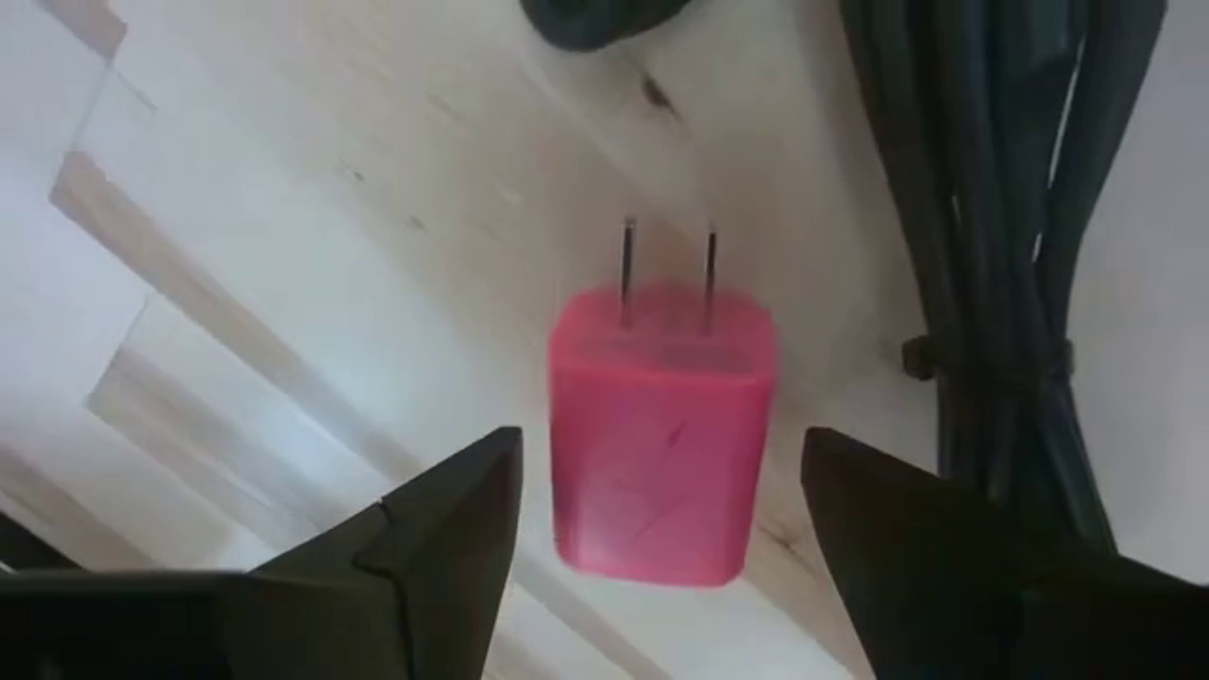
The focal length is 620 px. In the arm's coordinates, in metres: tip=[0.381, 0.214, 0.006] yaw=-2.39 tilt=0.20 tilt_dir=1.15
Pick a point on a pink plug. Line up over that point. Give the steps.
Pink plug: at (662, 352)
Spot straight below the gripper: (667, 447)
Gap right in the image ≈ -0.001 m
Gap up in the image ≈ 0.023 m
Image right, in the arm's axes = (cos(yaw), sin(yaw)) = (cos(-2.39), sin(-2.39)) = (-0.731, -0.683)
Image up, in the arm's axes = (-sin(yaw), cos(yaw)) = (0.683, -0.731)
Move = gap right · image right + gap up · image up = -0.001 · (-0.731, -0.683) + 0.023 · (0.683, -0.731) = (0.016, -0.016) m
Target = tip + move = (0.381, 0.214) + (0.016, -0.016) = (0.397, 0.198) m
Length of the move = √(0.016² + (-0.016)²) = 0.023 m
Lined up before moving (within 0.02 m)? 0.023 ≥ 0.02, so no
